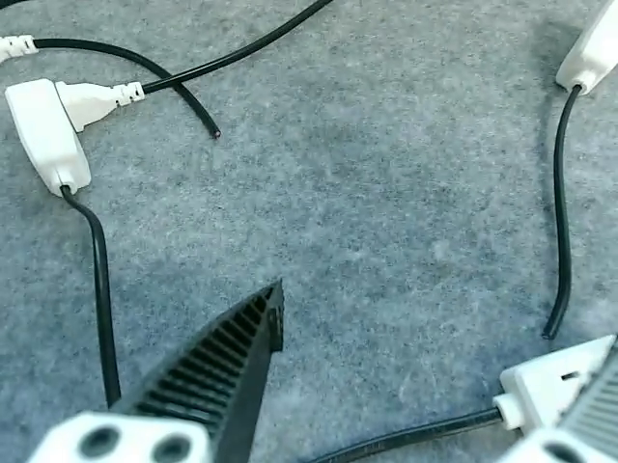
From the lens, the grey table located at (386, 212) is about 248mm away.
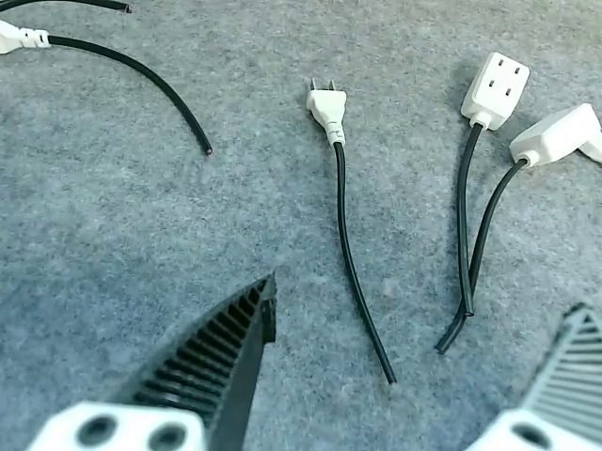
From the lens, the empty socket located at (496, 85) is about 245mm away.
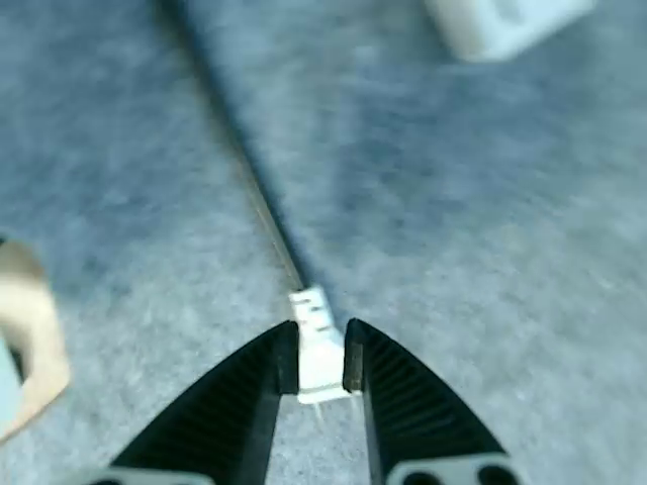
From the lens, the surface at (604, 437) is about 254mm away.
